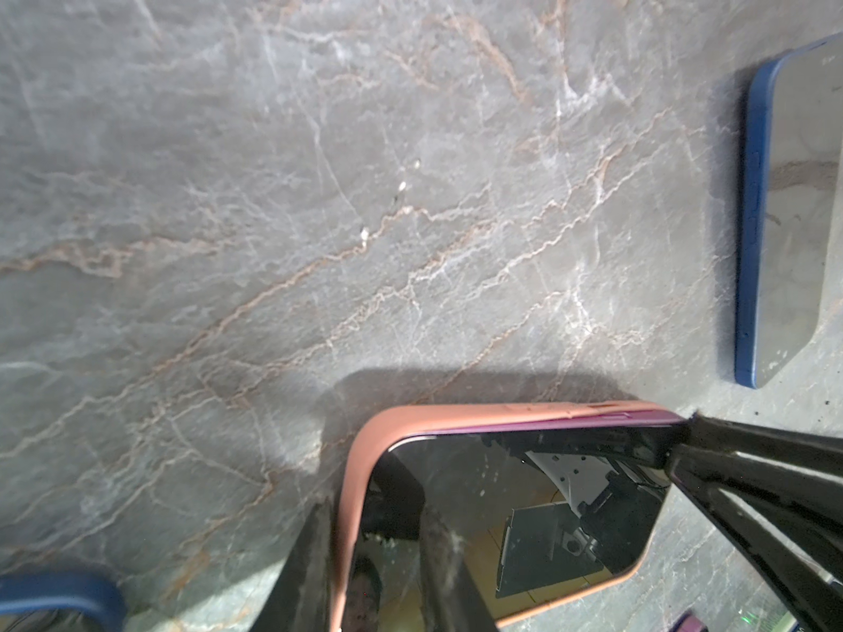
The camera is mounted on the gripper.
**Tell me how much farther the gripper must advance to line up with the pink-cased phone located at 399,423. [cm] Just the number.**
1.1

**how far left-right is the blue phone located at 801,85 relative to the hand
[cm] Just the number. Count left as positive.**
-18.0

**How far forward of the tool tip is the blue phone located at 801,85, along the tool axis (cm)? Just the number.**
11.1

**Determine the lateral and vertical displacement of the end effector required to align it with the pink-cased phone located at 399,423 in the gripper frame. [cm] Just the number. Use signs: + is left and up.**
(-0.7, 2.2)

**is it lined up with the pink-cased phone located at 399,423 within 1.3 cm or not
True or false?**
False.

